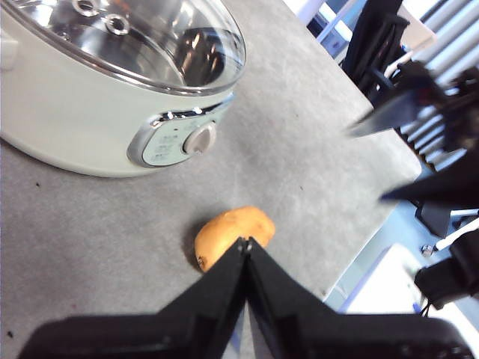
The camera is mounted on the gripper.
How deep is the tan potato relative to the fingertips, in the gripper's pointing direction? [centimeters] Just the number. 20
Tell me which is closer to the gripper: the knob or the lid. knob
